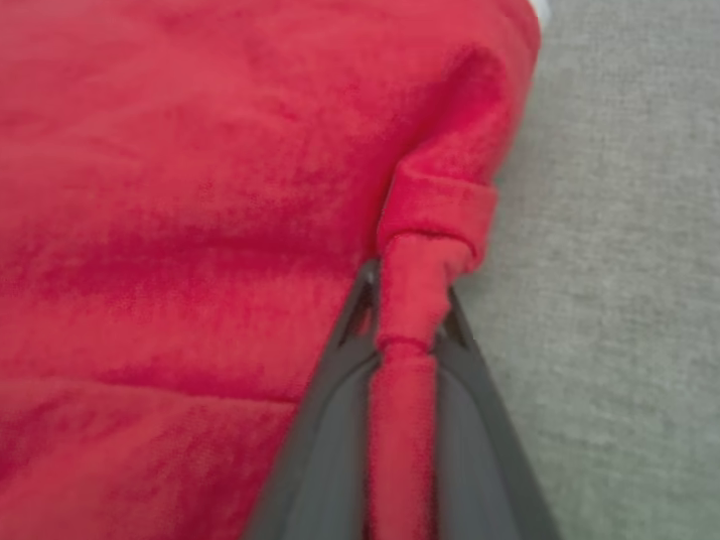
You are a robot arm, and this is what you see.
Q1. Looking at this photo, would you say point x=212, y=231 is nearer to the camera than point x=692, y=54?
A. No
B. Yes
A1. B.

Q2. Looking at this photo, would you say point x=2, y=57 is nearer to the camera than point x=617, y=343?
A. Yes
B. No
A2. B.

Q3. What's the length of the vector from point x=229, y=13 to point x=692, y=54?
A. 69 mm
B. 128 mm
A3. B.

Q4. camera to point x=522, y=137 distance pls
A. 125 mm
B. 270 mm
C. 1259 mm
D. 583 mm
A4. A.

